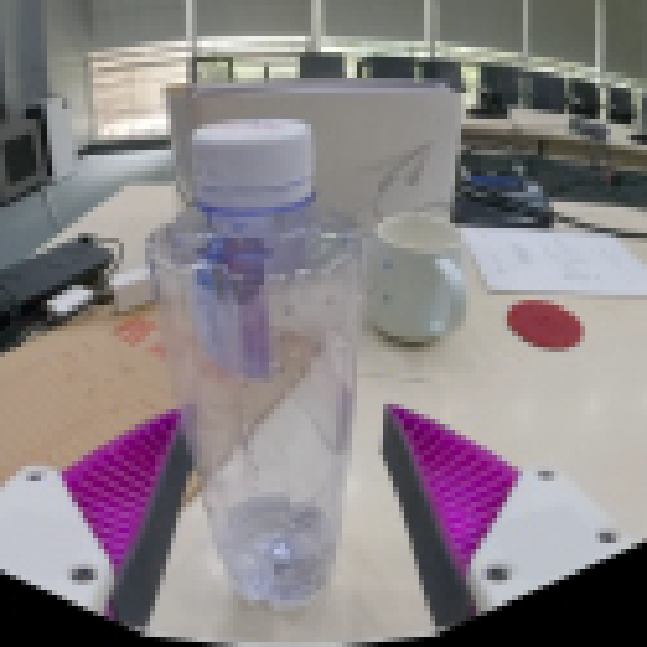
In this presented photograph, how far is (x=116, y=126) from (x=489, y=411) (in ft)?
17.720

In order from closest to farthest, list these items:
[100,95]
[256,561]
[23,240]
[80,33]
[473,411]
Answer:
[256,561]
[473,411]
[23,240]
[80,33]
[100,95]

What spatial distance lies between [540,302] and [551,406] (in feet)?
0.574

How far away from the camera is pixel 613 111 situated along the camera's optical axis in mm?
4796

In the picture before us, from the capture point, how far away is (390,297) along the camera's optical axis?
0.400m

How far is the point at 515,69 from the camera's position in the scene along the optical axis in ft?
14.285

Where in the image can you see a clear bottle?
(256,380)

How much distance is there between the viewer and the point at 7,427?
0.944ft

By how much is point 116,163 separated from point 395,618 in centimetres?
495.7

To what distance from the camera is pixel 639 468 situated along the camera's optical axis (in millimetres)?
276

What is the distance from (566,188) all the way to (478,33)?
3635 millimetres

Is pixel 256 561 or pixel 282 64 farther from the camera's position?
pixel 282 64

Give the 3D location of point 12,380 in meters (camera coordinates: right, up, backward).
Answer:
(-0.273, -0.064, -0.333)

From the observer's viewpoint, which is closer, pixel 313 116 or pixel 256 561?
pixel 256 561

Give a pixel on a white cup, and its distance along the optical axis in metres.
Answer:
(421, 276), 0.376 metres

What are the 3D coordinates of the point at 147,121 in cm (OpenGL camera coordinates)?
(-202.9, 226.9, -454.2)

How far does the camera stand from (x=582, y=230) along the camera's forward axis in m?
0.680

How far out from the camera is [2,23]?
2552mm

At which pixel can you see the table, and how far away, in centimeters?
(644, 390), 35.0 centimeters

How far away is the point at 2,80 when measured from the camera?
112.99 inches
